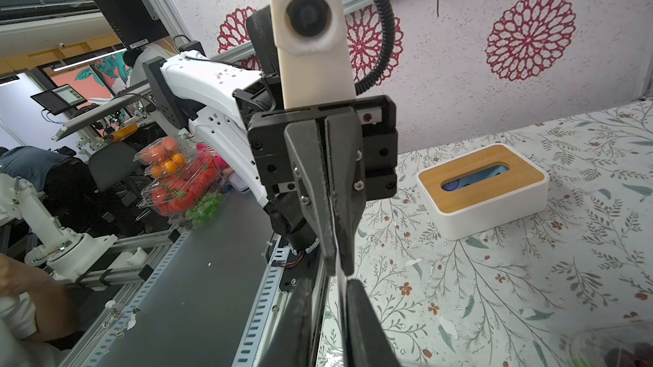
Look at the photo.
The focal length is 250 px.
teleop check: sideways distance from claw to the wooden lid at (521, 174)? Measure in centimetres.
31.6 cm right
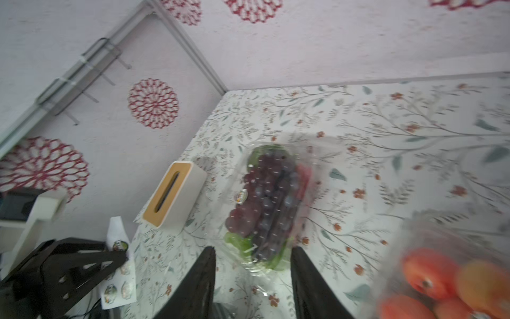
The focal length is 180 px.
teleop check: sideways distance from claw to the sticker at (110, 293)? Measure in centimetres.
20.1 cm left
